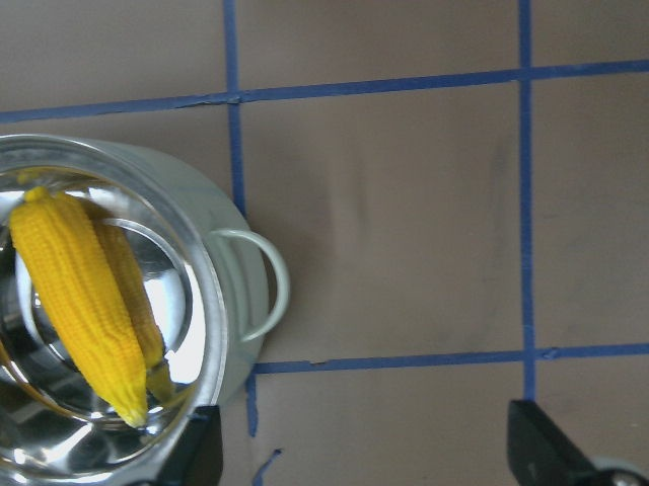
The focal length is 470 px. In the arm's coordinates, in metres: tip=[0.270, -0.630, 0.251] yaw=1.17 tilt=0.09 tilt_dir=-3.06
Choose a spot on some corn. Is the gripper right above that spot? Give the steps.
Corn: at (55, 238)
Going straight down, the gripper lands at: (355, 304)
Offset right in the picture ≈ -0.203 m
Offset up in the picture ≈ 0.064 m
Picture right, in the arm's axes = (cos(yaw), sin(yaw)) = (cos(1.17), sin(1.17)) = (0.390, 0.921)
Picture up, in the arm's axes = (-sin(yaw), cos(yaw)) = (-0.921, 0.390)
Move = offset right * picture right + offset up * picture up = -0.203 * (0.390, 0.921) + 0.064 * (-0.921, 0.390) = (-0.138, -0.162) m
New position = tip + move = (0.270, -0.630) + (-0.138, -0.162) = (0.132, -0.792) m
Distance to move = sqrt((-0.138)^2 + (-0.162)^2) = 0.213 m
Lined up (within 0.02 m)? 0.213 >= 0.02, so no
